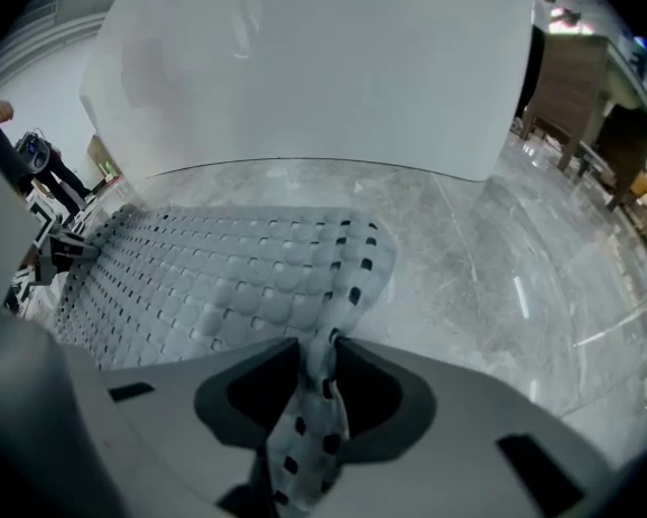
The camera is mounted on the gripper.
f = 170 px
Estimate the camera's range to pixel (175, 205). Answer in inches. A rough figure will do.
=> about 10 in
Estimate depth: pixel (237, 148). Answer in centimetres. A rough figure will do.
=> about 29 cm
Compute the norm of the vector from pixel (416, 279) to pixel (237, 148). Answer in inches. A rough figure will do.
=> about 16 in
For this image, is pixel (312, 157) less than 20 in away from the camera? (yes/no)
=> yes
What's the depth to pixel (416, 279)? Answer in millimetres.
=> about 136 mm
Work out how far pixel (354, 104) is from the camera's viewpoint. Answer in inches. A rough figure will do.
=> about 7 in
